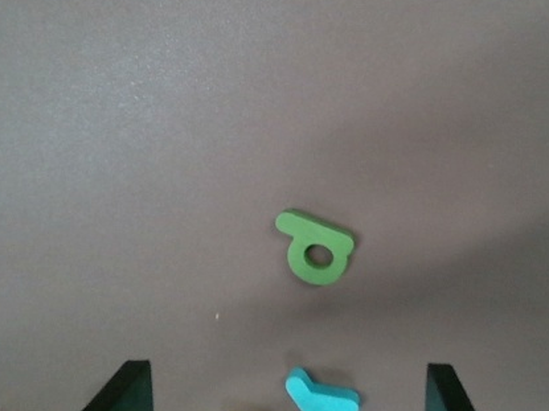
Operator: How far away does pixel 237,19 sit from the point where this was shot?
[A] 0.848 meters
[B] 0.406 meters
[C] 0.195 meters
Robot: [C]
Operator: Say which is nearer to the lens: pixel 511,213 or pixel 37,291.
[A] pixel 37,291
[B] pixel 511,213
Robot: [B]
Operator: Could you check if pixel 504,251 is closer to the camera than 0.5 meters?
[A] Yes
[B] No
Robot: [A]
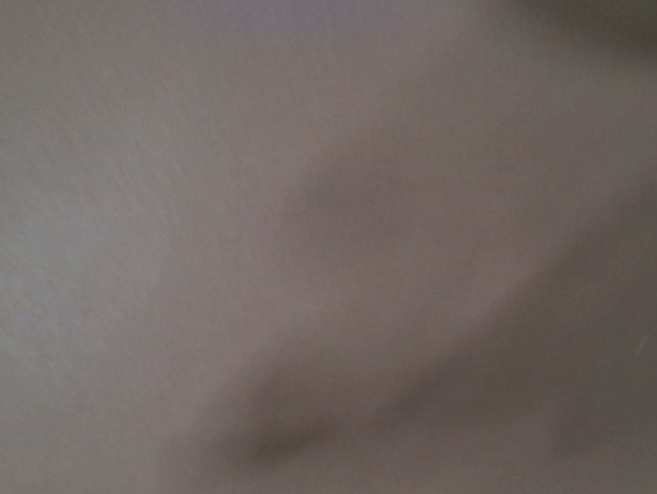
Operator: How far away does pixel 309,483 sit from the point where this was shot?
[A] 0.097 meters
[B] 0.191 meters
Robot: [B]
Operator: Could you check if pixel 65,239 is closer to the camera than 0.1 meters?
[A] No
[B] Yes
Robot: [A]
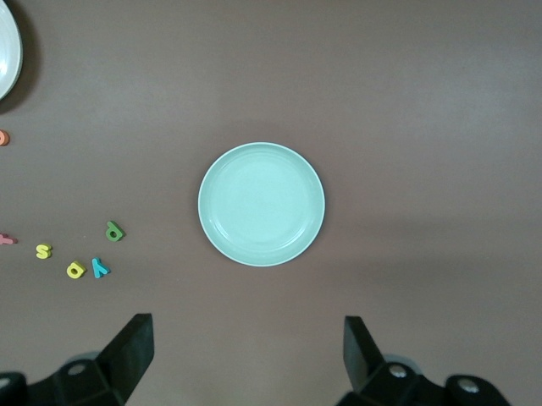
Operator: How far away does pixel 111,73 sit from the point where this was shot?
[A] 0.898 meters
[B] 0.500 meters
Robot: [B]
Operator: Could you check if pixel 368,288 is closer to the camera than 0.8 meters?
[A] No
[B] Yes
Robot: [B]
